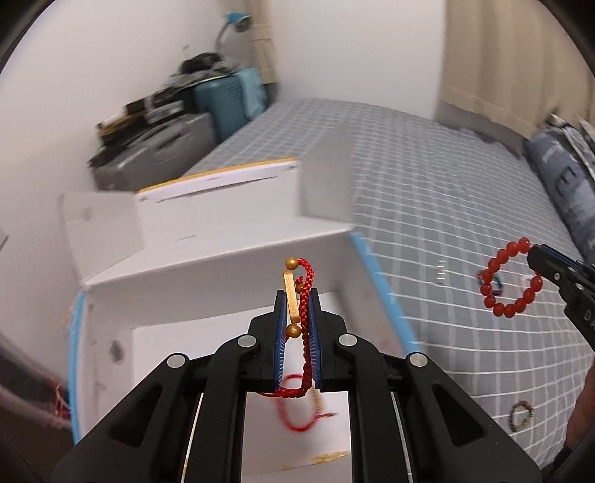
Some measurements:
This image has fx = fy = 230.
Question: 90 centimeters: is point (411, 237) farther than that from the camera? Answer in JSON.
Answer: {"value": false}

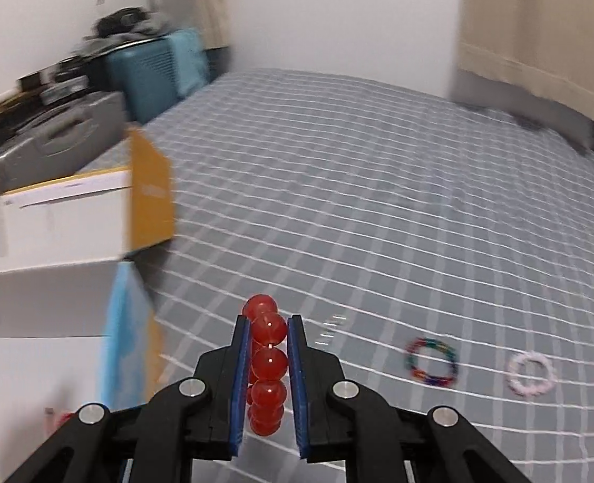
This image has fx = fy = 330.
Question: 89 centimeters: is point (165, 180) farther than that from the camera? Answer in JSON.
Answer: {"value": false}

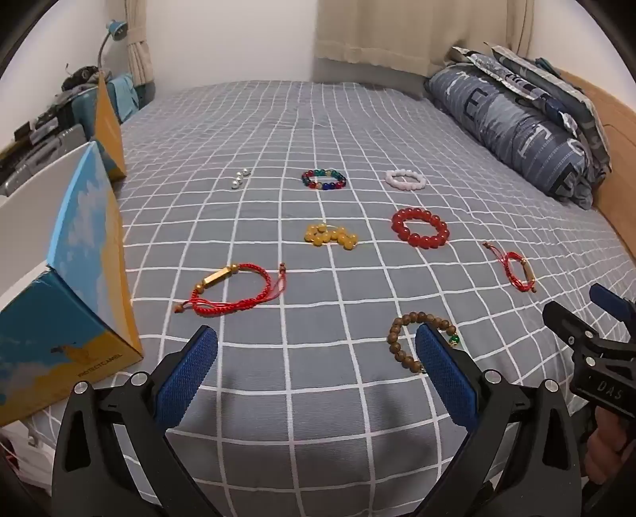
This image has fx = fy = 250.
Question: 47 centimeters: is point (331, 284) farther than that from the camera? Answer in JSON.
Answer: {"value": false}

